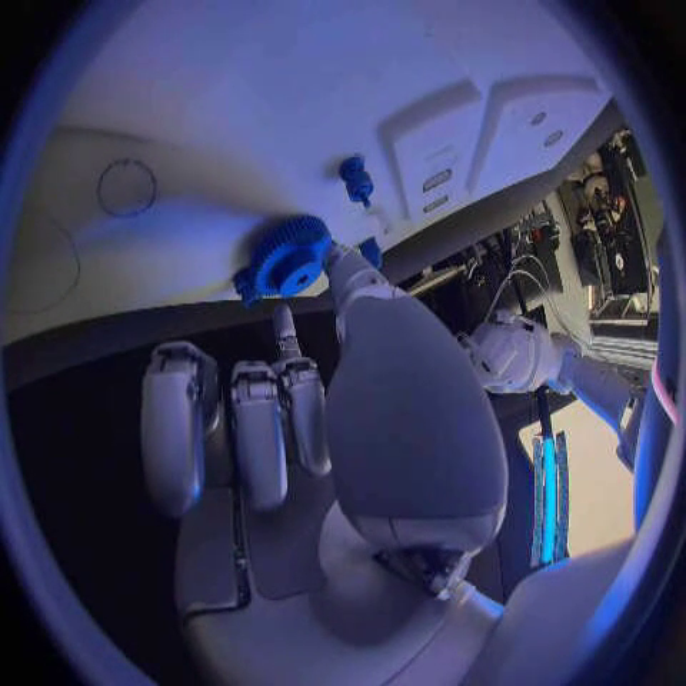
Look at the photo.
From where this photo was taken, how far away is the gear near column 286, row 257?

Roughly 113 millimetres

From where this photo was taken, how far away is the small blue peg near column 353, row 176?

Roughly 83 millimetres

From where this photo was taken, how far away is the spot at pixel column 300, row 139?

Roughly 61 millimetres

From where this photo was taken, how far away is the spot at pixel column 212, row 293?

Roughly 138 millimetres

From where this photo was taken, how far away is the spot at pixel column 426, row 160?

Roughly 87 millimetres

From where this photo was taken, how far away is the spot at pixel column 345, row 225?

Roughly 143 millimetres

